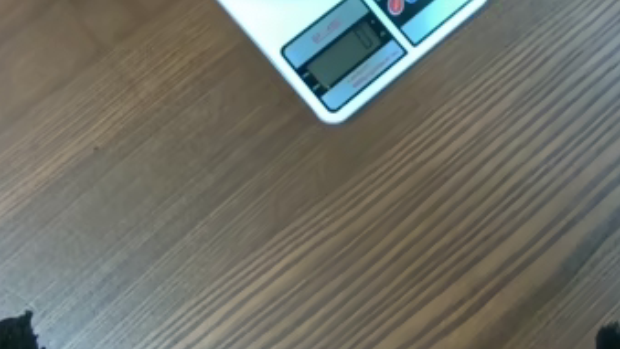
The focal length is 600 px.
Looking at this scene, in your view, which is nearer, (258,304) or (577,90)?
(258,304)

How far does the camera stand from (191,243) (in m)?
0.39

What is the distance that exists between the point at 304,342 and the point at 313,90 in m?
0.16

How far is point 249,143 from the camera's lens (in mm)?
399

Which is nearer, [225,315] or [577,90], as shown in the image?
[225,315]

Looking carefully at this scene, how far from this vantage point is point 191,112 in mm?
402

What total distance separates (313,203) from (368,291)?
0.219ft

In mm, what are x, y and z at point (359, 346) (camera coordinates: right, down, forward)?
(32, 108, 380)

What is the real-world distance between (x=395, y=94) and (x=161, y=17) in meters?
0.17

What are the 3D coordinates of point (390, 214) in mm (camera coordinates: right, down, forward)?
(53, 26, 393)

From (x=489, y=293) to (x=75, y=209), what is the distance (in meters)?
0.27

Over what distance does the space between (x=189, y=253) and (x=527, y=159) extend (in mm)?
234

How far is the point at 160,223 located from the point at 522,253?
0.24 metres

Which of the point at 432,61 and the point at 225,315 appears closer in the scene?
the point at 225,315

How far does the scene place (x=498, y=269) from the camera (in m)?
0.39

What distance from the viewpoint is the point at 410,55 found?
0.39 meters

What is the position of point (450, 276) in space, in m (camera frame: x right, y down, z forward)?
(0.092, 0.066, 0.388)

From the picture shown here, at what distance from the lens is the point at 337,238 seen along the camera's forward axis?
39.0 centimetres

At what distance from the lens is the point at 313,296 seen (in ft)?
1.26

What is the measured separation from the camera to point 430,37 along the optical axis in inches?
15.56

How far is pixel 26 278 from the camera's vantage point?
384mm
